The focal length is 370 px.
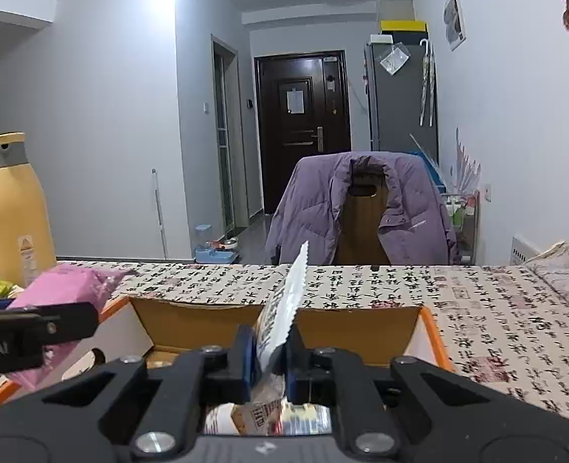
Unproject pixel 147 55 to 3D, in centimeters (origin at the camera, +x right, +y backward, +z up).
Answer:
(-106.1, -258.2, 139.8)

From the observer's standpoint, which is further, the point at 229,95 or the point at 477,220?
the point at 229,95

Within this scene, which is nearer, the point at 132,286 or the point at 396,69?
the point at 132,286

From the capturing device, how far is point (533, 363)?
32.6 centimetres

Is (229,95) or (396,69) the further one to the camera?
(229,95)

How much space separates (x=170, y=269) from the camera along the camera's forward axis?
0.710 metres

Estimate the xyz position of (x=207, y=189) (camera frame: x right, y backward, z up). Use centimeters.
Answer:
(-68.2, -329.0, 38.2)

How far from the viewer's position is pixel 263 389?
0.356 feet

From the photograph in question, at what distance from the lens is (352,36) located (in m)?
4.230

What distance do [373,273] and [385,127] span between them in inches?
100.04

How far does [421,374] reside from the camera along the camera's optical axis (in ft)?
0.262

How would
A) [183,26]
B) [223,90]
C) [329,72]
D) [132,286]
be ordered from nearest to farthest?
1. [132,286]
2. [183,26]
3. [223,90]
4. [329,72]

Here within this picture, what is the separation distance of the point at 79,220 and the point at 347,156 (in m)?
2.712

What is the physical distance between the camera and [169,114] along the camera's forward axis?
2672 millimetres

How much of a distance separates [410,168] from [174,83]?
213.2 cm

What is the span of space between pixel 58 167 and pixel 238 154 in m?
1.937

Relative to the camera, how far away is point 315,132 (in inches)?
183.88

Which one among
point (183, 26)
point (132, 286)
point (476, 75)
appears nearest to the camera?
point (132, 286)

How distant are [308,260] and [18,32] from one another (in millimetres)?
3805

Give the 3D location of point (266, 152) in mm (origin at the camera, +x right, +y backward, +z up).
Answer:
(-235, -4817, 1026)

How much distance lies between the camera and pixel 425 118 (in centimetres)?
279.4

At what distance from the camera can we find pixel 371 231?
1.191 metres

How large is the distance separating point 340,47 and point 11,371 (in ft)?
16.121
